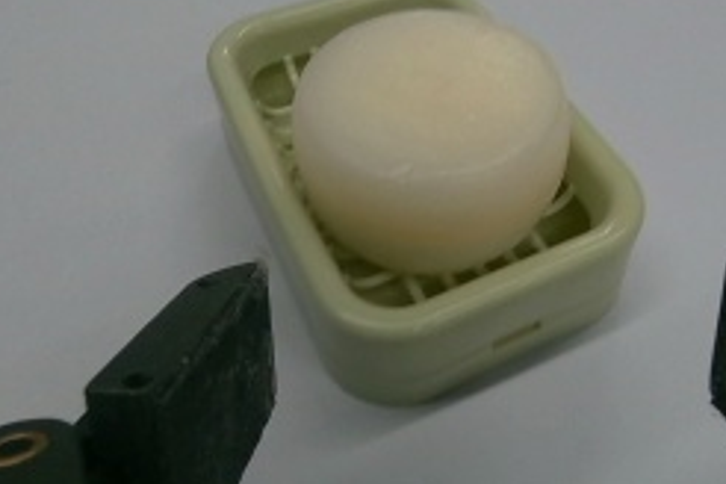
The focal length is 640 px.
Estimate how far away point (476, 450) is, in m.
0.15
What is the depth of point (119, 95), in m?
0.22
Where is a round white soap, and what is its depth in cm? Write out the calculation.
Pixel: (432, 101)
Edges: (296, 141), (568, 141)
Span in pixels = 568 - 296 = 272 px
Actual span ≈ 6.2 cm
Depth = focal length · actual span / span in pixels = 640 · 6.2 / 272 = 14.6 cm
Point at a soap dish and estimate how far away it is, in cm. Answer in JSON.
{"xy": [408, 332], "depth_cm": 13.6}
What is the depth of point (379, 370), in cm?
14.5
